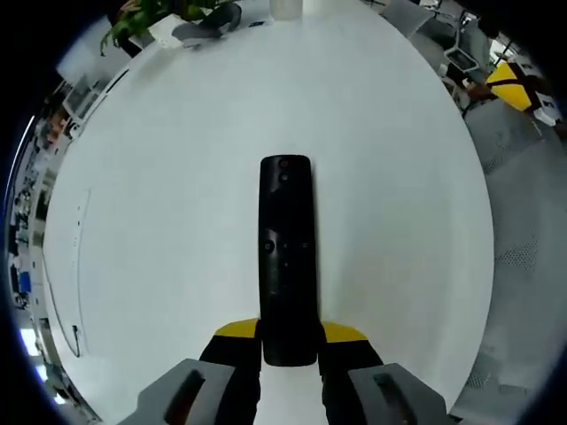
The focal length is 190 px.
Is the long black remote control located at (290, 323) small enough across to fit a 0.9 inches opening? no
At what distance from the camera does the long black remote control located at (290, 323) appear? 4.1 inches
